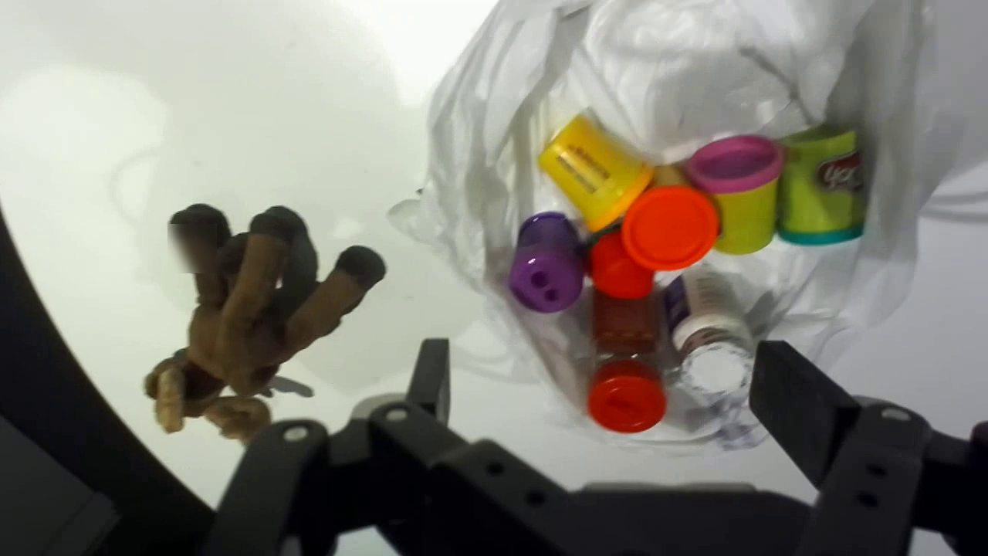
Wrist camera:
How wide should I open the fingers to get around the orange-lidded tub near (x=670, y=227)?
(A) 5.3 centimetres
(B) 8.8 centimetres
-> A
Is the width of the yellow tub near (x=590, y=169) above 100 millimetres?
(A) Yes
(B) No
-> B
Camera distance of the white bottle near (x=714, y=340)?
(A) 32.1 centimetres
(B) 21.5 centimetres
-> A
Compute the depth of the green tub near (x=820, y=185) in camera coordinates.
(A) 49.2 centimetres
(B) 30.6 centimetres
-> B
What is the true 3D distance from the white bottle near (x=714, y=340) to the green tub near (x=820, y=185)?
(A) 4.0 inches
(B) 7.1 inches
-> A
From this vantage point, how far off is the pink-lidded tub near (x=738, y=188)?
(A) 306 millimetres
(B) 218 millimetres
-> A
